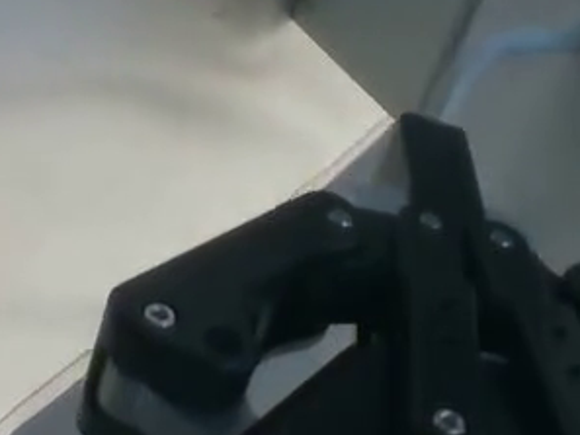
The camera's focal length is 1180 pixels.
[request] I need to know which of the spot at (301, 155) and the spot at (387, 75) is farther from the camera.
A) the spot at (387, 75)
B) the spot at (301, 155)
[reply] B)
[request] From where this photo was taken, how far away is the spot at (452, 14)?
A) 27.5 centimetres
B) 52.1 centimetres
[reply] B)
[request] How far away does the spot at (229, 41) sit from the point where this was shot?
A) 58.2 centimetres
B) 37.5 centimetres
C) 90.2 centimetres
D) 24.2 centimetres
[reply] A)
[request] Quick sanity check: the spot at (81, 291) more than 30 centimetres out from the camera?
A) Yes
B) No
[reply] A)
[request] How far away does the spot at (141, 121) sit from the point where this was shot?
A) 32.6 centimetres
B) 18.4 centimetres
C) 10.4 centimetres
D) 57.9 centimetres
[reply] D)
